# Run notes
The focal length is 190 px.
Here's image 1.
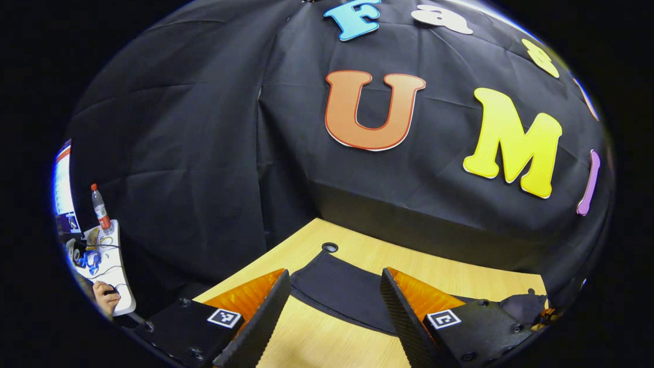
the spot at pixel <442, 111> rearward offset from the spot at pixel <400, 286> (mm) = 222
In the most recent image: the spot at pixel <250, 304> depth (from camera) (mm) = 79
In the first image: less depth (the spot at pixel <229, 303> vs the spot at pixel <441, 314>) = spot at pixel <441, 314>
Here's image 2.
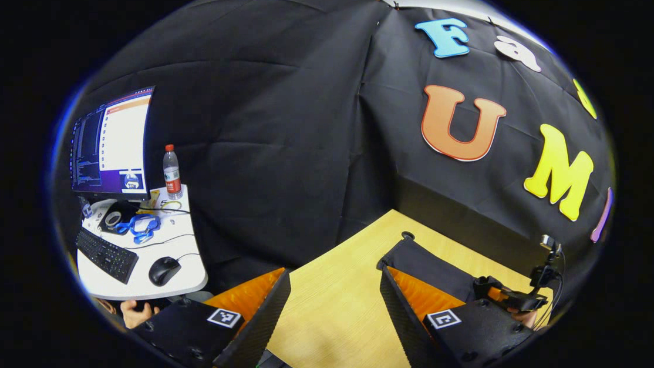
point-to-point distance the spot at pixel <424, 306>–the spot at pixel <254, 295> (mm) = 100
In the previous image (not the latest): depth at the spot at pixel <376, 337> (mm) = 238
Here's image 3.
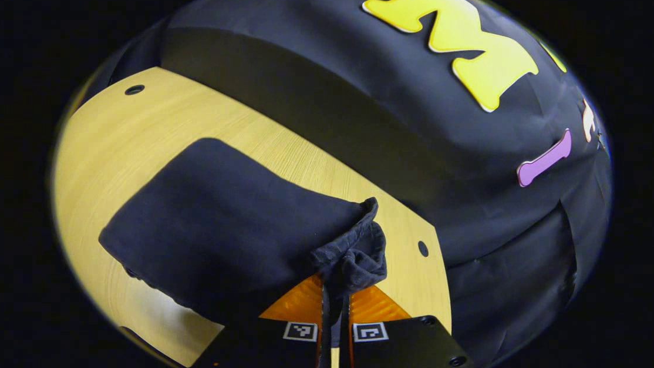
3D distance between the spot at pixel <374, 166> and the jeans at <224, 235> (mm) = 287
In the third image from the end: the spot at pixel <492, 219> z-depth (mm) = 303
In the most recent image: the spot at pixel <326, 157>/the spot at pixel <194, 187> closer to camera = spot at pixel <194, 187>
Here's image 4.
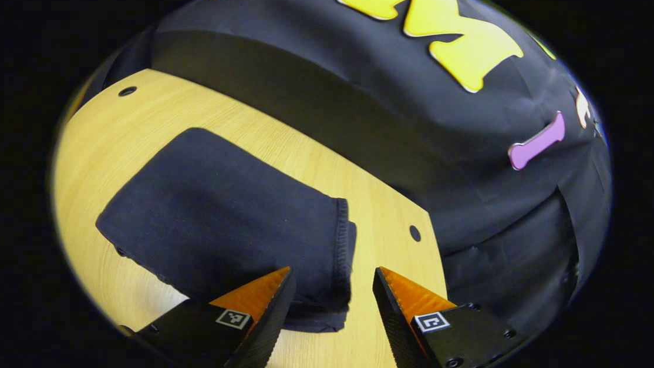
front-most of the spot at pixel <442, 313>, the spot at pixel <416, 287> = spot at pixel <442, 313>
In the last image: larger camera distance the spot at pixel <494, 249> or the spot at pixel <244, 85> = spot at pixel <494, 249>
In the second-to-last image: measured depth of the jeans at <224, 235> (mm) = 131
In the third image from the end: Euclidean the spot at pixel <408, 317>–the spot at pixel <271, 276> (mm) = 99
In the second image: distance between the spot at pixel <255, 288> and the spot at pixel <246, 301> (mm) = 16
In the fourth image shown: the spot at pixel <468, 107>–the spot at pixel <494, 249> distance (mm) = 605
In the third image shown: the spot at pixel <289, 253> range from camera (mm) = 150
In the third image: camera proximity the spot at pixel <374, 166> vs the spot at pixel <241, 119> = spot at pixel <241, 119>
